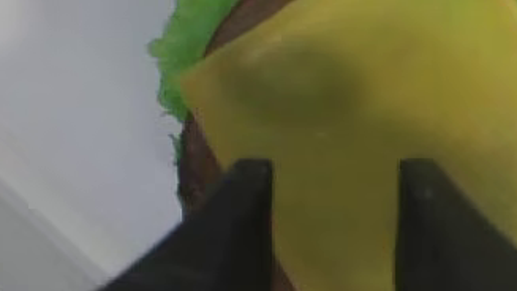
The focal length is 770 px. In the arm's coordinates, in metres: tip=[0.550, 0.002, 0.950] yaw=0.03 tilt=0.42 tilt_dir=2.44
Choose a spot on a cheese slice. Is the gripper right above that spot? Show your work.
Cheese slice: pixel (411, 54)
Spot straight below the gripper: (449, 137)
Gap right in the image ≈ -0.001 m
Gap up in the image ≈ 0.028 m
Image right, in the arm's axes = (cos(yaw), sin(yaw)) = (cos(0.03), sin(0.03)) = (1.000, 0.030)
Image up, in the arm's axes = (-sin(yaw), cos(yaw)) = (-0.030, 1.000)
Move = gap right × image right + gap up × image up = -0.001 × (1.000, 0.030) + 0.028 × (-0.030, 1.000) = (-0.002, 0.028) m
Goal = tip + move = (0.550, 0.002) + (-0.002, 0.028) = (0.548, 0.030) m
Length of the move = √((-0.002)² + 0.028²) = 0.028 m
Lined up (within 0.02 m)? 0.028 ≥ 0.02, so no
